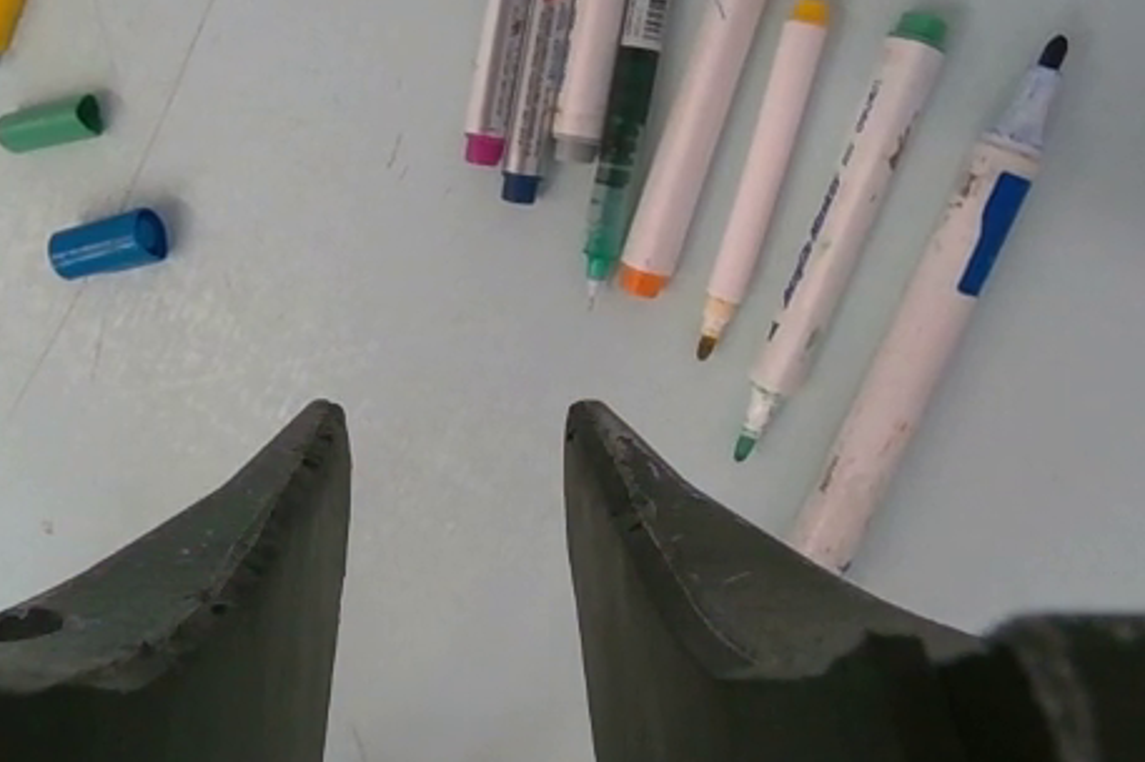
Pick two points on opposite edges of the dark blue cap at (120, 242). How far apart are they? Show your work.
Real size ≈ 3.5 cm
Endpoints: (50, 260), (167, 231)
Size in the image = √((167 − 50)² + (260 − 231)²) = 121 px
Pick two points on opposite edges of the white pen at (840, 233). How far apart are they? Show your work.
Real size ≈ 11.0 cm
Endpoints: (751, 452), (931, 13)
Size in the image = √((931 − 751)² + (452 − 13)²) = 474 px
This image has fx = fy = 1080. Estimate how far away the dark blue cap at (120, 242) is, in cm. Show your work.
Distance = focal length × real size / size in the image = 1080 × 3.5 / 121 = 31.2 cm
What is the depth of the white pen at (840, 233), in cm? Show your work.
Distance = focal length × real size / size in the image = 1080 × 11.0 / 474 = 25.1 cm
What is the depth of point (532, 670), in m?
0.29
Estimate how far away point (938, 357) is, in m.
0.24
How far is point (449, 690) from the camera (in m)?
0.30
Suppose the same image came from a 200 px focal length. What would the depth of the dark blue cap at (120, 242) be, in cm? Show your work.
Distance = focal length × real size / size in the image = 200 × 3.5 / 121 = 5.8 cm
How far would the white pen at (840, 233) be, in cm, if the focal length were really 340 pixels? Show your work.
Distance = focal length × real size / size in the image = 340 × 11.0 / 474 = 7.9 cm
